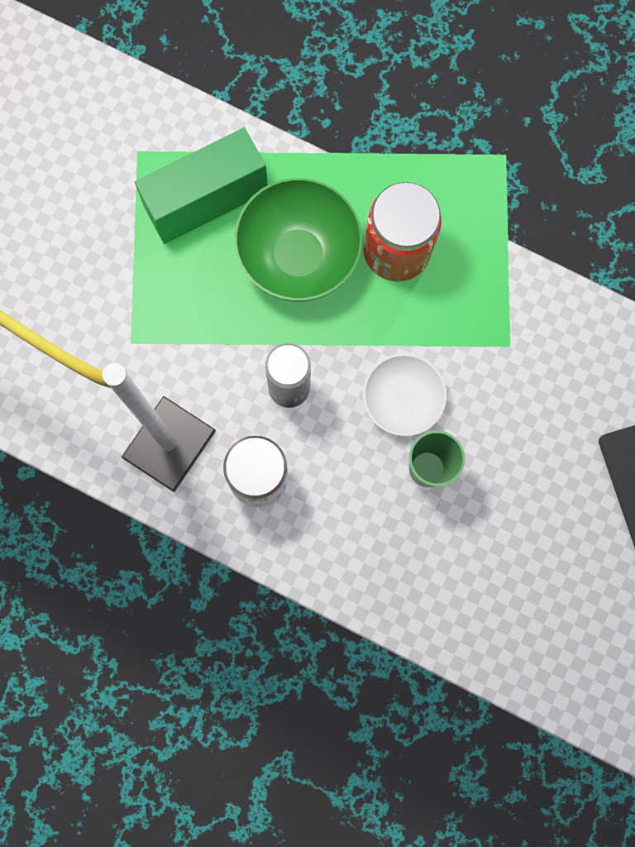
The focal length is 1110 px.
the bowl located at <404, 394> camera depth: 1.40 m
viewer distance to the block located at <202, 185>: 1.36 m
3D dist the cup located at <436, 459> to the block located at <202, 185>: 0.44 m
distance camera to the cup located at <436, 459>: 1.39 m
